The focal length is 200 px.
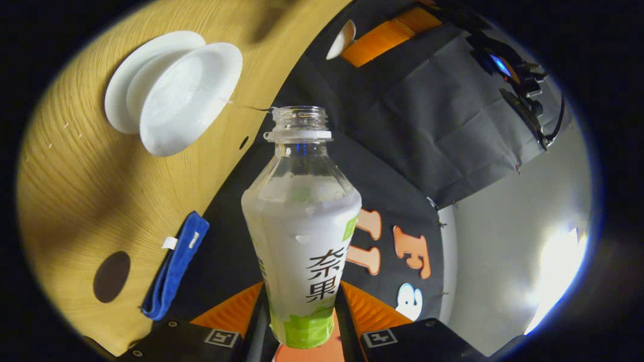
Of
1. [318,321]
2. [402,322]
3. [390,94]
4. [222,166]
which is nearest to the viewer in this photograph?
[402,322]

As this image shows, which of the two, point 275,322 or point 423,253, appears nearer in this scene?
point 275,322

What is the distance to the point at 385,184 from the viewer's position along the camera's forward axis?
0.96 meters

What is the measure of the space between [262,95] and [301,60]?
45.2 cm

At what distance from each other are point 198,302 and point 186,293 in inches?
1.68

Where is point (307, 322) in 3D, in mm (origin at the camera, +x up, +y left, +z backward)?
(-101, 6, -92)

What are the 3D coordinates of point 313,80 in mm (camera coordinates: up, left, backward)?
(510, 22, -758)

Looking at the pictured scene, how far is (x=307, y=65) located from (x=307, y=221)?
35.94 inches

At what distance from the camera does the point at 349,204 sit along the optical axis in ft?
0.26

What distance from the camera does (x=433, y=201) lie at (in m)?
1.32

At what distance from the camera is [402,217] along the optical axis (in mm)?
939

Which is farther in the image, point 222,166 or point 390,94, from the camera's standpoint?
point 390,94

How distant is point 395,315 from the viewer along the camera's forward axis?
75 mm

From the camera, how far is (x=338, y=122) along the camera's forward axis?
0.90 m

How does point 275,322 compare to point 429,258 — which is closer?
point 275,322

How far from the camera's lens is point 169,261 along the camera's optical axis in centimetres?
27.3

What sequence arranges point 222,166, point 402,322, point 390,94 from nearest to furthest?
1. point 402,322
2. point 222,166
3. point 390,94

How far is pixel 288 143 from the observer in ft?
0.28

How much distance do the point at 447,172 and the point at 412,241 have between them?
0.58m

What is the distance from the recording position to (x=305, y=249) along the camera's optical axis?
0.242ft

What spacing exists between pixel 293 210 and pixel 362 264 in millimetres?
667

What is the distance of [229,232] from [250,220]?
494mm

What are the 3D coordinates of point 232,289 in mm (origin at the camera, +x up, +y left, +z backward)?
(-315, 226, -384)
